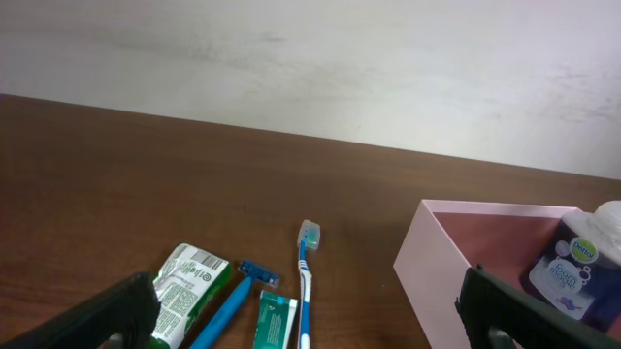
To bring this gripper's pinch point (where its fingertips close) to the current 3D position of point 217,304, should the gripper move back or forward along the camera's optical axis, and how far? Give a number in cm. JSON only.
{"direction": "forward", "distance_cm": 17.8}

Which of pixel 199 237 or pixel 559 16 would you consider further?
pixel 559 16

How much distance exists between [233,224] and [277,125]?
0.978ft

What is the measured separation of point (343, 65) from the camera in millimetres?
566

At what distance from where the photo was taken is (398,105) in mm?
606

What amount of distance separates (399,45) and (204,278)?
491 mm

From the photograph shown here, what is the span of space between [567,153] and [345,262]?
621 mm

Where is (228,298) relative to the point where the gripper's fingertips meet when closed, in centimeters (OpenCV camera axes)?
(-7.4, 7.7, 18.6)

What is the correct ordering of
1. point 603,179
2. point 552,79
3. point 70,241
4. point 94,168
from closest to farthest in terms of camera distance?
1. point 70,241
2. point 94,168
3. point 552,79
4. point 603,179

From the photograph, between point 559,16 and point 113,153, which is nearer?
point 113,153

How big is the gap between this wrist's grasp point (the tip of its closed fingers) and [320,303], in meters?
0.218

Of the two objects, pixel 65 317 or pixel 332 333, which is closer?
pixel 65 317

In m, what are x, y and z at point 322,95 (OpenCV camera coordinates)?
(0.021, -0.150, 0.593)

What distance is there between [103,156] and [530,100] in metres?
0.749

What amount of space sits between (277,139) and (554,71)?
1.735 ft

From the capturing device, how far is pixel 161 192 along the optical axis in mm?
398

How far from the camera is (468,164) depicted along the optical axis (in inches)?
25.35

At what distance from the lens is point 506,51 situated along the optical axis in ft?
1.833

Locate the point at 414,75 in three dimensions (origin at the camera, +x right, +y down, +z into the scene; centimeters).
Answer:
(18.9, -18.3, 57.6)

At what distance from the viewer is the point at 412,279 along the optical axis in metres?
0.320

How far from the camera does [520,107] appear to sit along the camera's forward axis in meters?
0.612

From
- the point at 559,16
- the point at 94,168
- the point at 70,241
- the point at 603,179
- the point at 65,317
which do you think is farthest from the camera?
the point at 603,179

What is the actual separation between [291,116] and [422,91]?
253 mm

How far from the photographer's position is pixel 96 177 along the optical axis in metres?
0.402

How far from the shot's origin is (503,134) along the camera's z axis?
643mm

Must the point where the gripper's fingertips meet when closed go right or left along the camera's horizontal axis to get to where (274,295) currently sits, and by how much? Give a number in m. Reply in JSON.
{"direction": "left", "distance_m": 0.033}

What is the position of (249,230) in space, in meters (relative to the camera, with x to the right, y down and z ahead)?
(-0.071, 0.064, 0.365)
